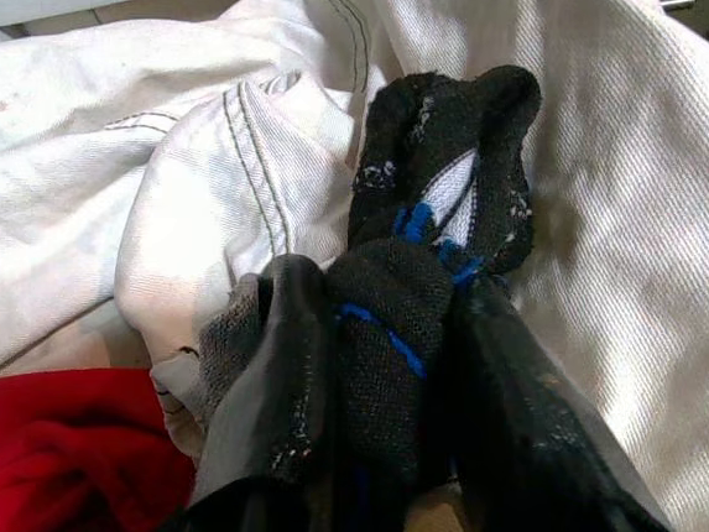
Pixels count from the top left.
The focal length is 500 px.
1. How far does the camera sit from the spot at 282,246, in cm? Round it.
Somewhere near 14 centimetres.
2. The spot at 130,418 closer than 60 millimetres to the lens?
no
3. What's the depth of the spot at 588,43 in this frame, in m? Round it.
The camera is 0.09 metres from the spot at 588,43.
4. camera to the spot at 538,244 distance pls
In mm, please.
106 millimetres from the camera.
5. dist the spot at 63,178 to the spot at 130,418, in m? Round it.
It comes to 0.08 metres.
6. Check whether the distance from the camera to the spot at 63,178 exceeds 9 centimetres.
yes
